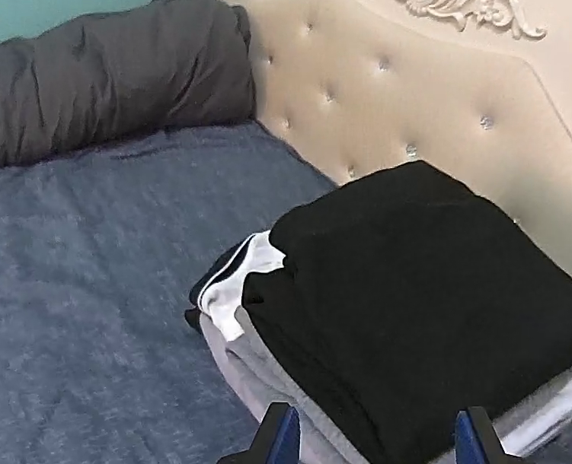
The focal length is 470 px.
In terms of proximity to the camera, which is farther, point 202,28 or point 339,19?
point 202,28

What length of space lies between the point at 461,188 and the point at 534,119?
214 millimetres

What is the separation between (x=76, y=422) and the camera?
1.436 ft

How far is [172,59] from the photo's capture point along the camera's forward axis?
32.81 inches

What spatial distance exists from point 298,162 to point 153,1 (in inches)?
19.54

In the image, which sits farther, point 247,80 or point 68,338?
point 247,80

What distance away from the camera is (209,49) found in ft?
2.824

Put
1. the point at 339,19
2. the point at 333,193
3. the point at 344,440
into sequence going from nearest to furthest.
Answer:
the point at 344,440
the point at 333,193
the point at 339,19

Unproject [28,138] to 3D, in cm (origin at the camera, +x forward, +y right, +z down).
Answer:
(75.9, -48.3, -18.1)

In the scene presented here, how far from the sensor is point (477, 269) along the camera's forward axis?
1.035ft

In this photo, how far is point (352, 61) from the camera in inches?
29.25

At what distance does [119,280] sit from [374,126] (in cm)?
45.2

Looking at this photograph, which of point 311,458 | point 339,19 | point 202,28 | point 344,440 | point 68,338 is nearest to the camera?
point 344,440

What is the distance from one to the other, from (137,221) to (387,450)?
23.01 inches

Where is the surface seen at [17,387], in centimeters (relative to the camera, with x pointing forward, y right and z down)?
(45.5, -32.0, 16.4)

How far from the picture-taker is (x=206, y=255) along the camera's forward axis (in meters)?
0.674

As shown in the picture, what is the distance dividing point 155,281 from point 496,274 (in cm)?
45.6

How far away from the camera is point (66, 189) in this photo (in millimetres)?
760

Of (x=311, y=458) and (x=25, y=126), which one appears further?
(x=25, y=126)

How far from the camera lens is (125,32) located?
828mm

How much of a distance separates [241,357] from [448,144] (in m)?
0.409

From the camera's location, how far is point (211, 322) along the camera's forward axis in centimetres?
50.7

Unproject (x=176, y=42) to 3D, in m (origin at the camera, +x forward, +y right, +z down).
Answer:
(0.837, -0.223, -0.368)
